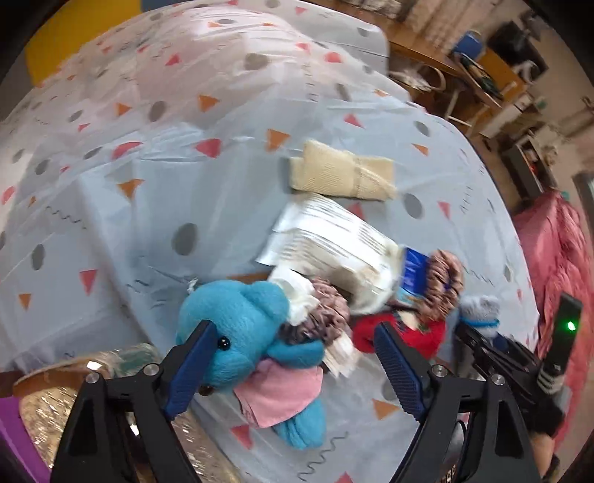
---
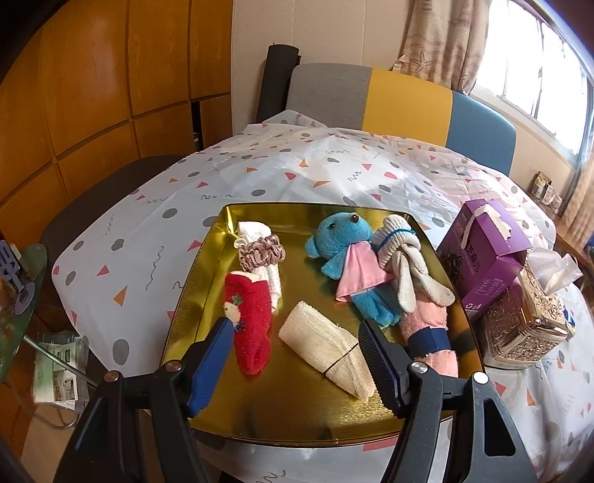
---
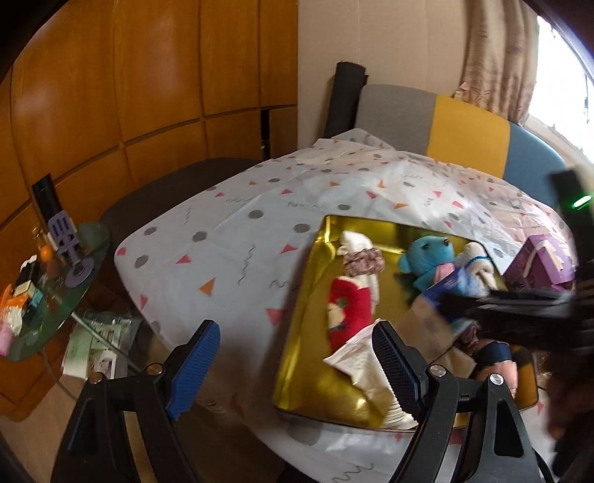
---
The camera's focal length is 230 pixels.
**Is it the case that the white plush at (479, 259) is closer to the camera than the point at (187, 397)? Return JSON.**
{"estimate": false}

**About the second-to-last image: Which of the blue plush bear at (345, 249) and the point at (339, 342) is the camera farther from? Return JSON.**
{"estimate": "blue plush bear at (345, 249)"}

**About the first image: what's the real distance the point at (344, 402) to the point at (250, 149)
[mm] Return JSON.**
{"estimate_mm": 245}

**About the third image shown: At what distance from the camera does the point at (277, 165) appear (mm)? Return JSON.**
{"estimate_mm": 680}

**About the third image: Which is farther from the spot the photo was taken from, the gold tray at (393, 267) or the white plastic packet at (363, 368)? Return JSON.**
{"estimate": "gold tray"}

